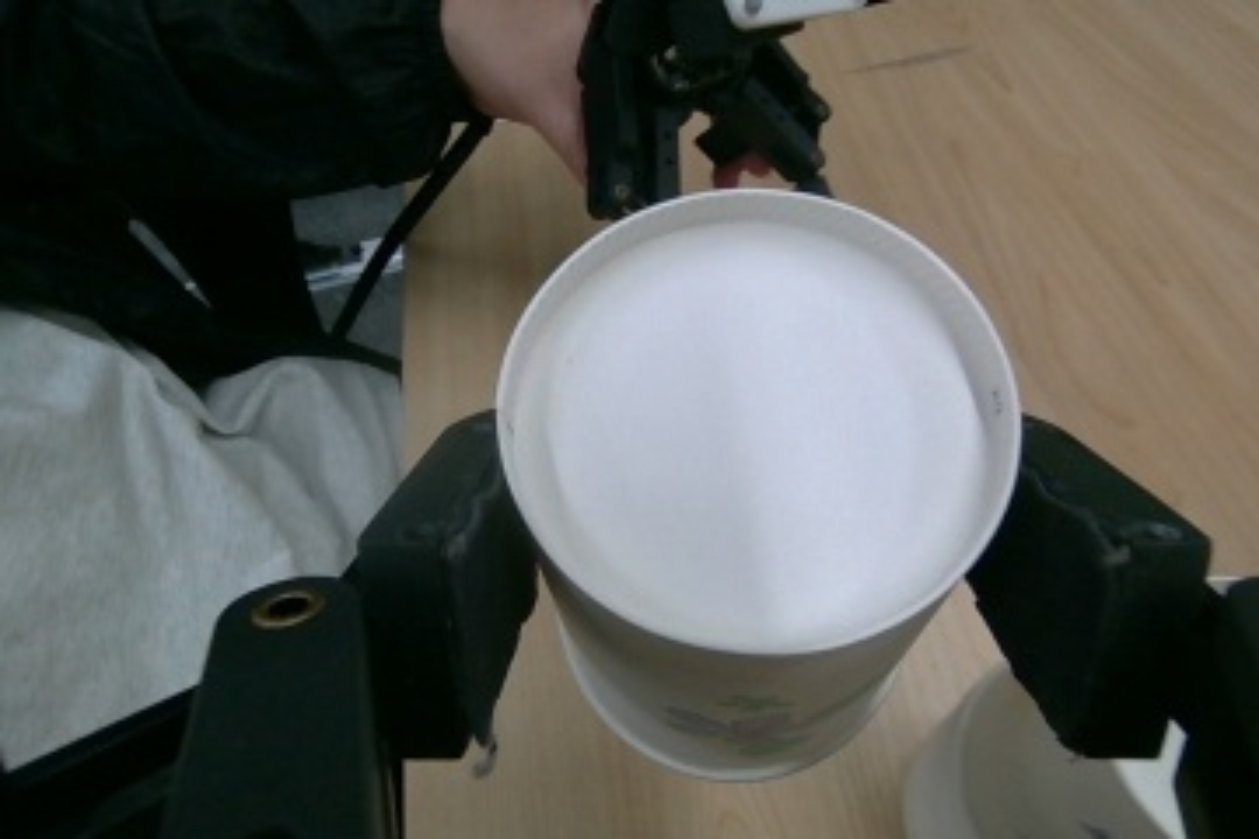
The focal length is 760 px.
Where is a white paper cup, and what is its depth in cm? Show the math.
Position in the image: (760, 410)
Opposite edges: (521, 324), (940, 603)
Apparent span = √((940 - 521)² + (603 - 324)²) = 503 px
True span ≈ 5.4 cm
Depth = focal length · true span / apparent span = 760 · 5.4 / 503 = 8.2 cm
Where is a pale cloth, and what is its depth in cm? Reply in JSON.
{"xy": [148, 498], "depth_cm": 32.4}
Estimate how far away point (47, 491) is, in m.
0.30
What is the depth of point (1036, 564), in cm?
8.0
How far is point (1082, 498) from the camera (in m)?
0.08
